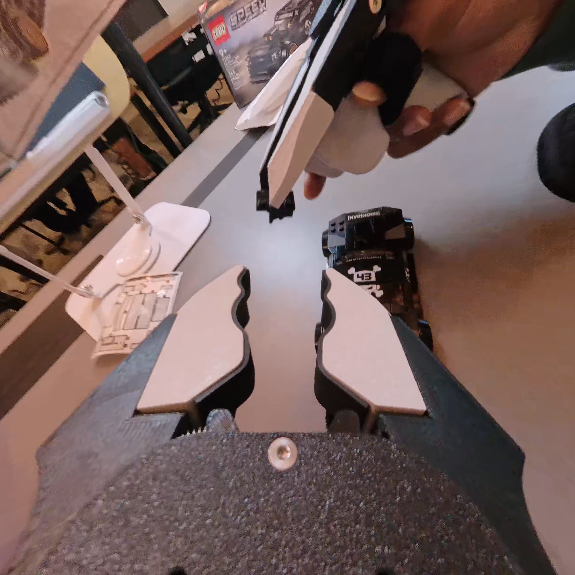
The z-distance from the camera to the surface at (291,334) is 9 in.
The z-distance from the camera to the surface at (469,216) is 9 in.
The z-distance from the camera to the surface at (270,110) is 16 in.
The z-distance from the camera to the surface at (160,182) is 19 in.
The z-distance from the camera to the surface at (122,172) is 103 in.
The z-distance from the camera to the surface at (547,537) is 5 in.
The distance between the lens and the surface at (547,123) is 9 in.
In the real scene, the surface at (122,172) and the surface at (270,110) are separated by 117 in, point to point.
